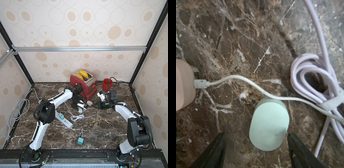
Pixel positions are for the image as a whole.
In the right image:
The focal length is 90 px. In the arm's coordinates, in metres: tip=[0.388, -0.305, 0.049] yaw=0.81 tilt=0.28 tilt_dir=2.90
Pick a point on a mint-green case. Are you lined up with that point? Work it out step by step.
Mint-green case: pixel (268, 123)
Going straight down, the gripper lands at: (257, 130)
Offset right in the image ~ 0.012 m
Offset up in the image ~ 0.009 m
Image right, in the arm's axes = (cos(yaw), sin(yaw)) = (cos(0.81), sin(0.81)) = (0.689, 0.724)
Image up, in the arm's axes = (-sin(yaw), cos(yaw)) = (-0.724, 0.689)
Move = offset right * image right + offset up * image up = 0.012 * (0.689, 0.724) + 0.009 * (-0.724, 0.689) = (0.002, 0.015) m
New position = tip + move = (0.388, -0.305) + (0.002, 0.015) = (0.390, -0.290) m
Distance to move = sqrt(0.002**2 + 0.015**2) = 0.015 m
Lined up (within 0.02 m)? 0.015 < 0.02, so yes
